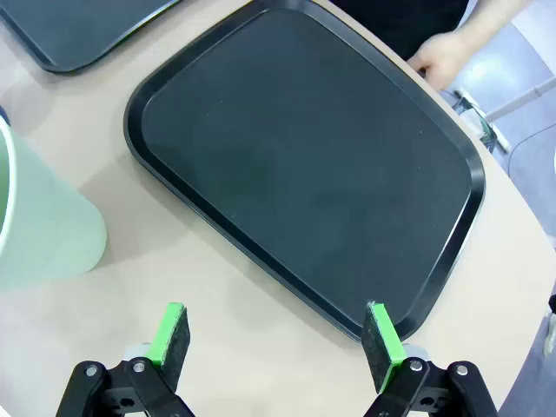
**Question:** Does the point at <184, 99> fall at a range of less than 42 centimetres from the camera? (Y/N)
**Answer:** Y

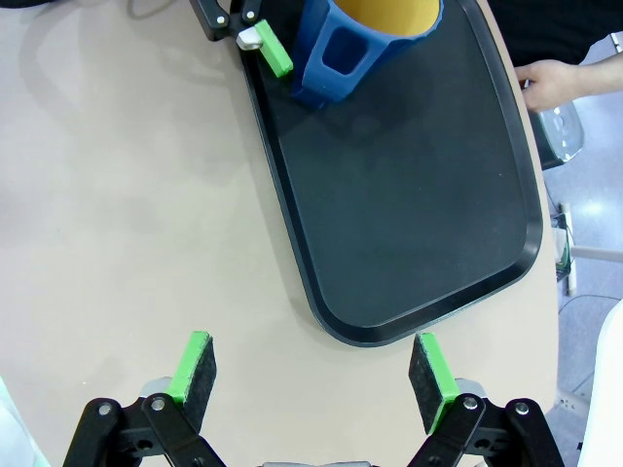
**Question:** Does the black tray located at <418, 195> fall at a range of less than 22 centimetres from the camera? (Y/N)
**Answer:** N

